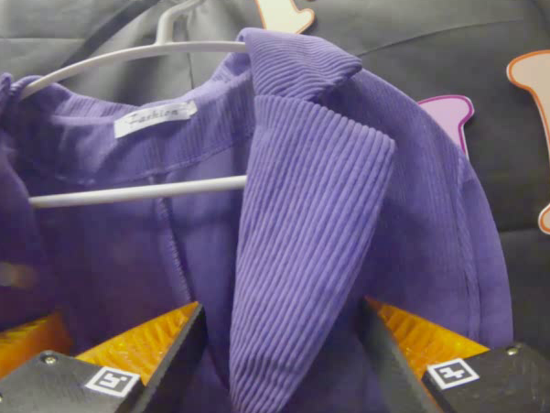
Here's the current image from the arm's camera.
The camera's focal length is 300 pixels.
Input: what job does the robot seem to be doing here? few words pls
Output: Putting clothing on a hanger, or removing it.
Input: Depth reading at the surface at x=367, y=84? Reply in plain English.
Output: The camera depth at the surface at x=367, y=84 is 15.8 centimeters.
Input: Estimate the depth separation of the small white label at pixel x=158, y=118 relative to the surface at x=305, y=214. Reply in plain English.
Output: The depth gap between the surface at x=305, y=214 and the farther small white label at pixel x=158, y=118 is 5.3 centimeters.
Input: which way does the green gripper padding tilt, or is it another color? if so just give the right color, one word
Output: Orange
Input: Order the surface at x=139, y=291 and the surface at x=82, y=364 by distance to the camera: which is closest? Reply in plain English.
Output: Comparing the surface at x=139, y=291 and the surface at x=82, y=364, the smaller distance from the camera belongs to the surface at x=82, y=364.
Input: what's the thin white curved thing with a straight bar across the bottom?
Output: It's a clothes hanger.
